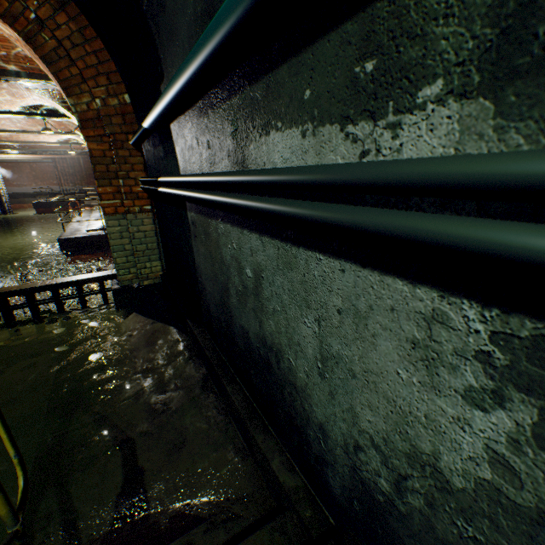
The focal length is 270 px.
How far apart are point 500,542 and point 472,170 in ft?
2.50

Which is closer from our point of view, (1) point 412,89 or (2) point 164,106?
(1) point 412,89

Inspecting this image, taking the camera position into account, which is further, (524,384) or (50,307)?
(50,307)

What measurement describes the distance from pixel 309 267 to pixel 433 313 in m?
0.44

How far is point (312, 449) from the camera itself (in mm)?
1232

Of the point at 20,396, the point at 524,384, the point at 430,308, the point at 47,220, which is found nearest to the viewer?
the point at 524,384

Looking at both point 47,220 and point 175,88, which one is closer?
point 175,88

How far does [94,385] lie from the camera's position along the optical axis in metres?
2.82

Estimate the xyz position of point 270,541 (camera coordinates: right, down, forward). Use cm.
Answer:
(-1, 116, 118)

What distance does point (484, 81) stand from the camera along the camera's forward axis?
1.43 feet

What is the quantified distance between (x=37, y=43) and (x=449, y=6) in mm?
4503

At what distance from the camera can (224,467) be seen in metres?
1.70

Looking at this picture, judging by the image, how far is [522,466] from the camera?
51 centimetres

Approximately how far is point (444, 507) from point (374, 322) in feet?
1.56

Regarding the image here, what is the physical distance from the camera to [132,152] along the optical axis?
12.2 feet

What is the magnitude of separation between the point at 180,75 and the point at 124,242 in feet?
11.1

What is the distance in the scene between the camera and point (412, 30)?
1.67 feet

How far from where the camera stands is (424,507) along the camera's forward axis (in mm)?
731

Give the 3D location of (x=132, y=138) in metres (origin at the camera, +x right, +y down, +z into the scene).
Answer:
(-1.77, -1.69, 3.44)

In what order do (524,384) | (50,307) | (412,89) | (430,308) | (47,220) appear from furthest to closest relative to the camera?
1. (47,220)
2. (50,307)
3. (430,308)
4. (412,89)
5. (524,384)

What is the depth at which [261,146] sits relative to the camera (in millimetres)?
1069

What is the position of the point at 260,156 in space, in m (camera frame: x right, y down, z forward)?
(-0.05, -0.47, 1.10)

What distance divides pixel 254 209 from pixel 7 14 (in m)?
4.22
